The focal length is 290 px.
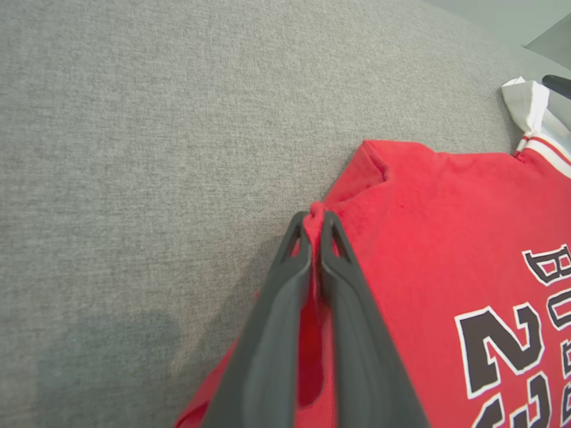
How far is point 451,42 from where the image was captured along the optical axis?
261 mm

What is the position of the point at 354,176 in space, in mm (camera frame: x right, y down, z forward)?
(35, -19, 147)

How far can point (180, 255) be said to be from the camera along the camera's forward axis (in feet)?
0.37

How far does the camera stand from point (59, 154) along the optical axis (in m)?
0.11

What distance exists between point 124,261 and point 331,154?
105mm

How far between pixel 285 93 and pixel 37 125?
108 millimetres

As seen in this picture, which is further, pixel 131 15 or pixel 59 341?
pixel 131 15

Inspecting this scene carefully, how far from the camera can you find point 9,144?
0.344 feet

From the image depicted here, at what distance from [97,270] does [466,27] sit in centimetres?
39.6

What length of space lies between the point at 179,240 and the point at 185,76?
7.8cm

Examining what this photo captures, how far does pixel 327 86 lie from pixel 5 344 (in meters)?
0.18

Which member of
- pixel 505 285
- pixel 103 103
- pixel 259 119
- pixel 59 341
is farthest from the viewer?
pixel 505 285

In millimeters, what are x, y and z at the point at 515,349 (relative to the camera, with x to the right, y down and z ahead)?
(137, 81, 163)

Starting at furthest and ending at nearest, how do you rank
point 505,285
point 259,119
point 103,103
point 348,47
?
point 348,47 > point 505,285 > point 259,119 > point 103,103

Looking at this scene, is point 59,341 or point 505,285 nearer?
point 59,341

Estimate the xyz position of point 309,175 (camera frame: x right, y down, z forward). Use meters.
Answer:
(0.012, -0.020, 0.144)

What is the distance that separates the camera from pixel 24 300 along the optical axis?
0.10 metres

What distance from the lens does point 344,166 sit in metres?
0.15

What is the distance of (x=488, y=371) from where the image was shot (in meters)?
0.15

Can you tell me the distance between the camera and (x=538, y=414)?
0.16m

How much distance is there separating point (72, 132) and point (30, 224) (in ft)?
0.12

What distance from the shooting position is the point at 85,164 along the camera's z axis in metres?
0.11

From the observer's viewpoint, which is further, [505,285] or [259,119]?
[505,285]
